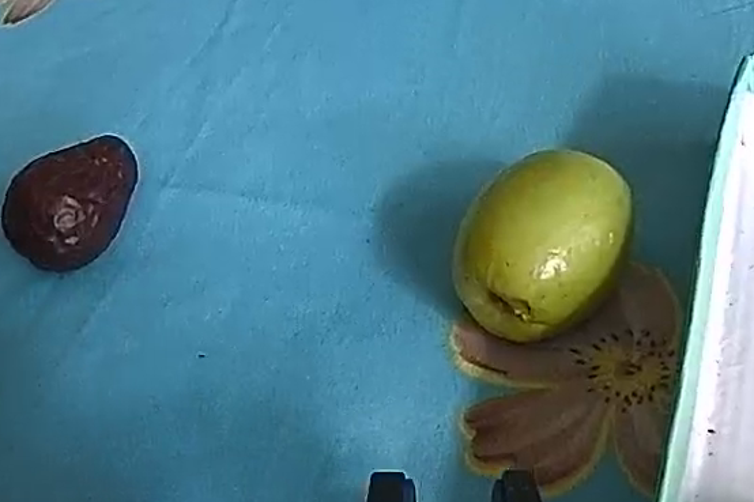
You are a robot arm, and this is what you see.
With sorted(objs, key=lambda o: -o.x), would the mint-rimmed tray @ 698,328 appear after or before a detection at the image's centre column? before
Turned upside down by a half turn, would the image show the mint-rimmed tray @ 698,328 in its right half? no
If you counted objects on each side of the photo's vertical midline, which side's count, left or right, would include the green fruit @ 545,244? right
